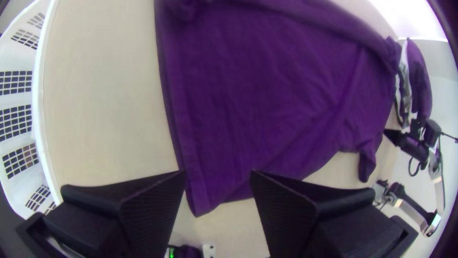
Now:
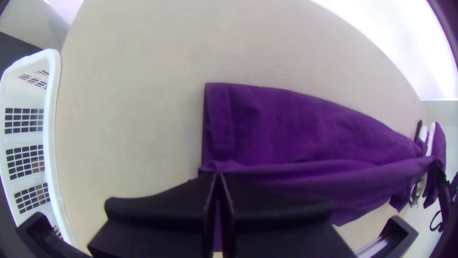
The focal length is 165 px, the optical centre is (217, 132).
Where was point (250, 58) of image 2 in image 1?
out of view
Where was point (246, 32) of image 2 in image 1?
out of view
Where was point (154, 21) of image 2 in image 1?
out of view
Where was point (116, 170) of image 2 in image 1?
[96, 31]
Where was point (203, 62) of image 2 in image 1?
out of view
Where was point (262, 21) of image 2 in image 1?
out of view
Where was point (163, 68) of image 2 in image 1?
out of view
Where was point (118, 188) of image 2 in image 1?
[94, 45]
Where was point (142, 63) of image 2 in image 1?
out of view
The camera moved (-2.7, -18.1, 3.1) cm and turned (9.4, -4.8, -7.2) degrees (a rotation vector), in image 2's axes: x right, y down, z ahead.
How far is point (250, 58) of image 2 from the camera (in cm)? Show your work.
Match in image 1: out of view, so can't triangulate
Depth by eye ~ 16.7 cm
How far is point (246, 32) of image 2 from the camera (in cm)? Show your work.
Match in image 1: out of view, so can't triangulate
Depth by eye ~ 16.4 cm
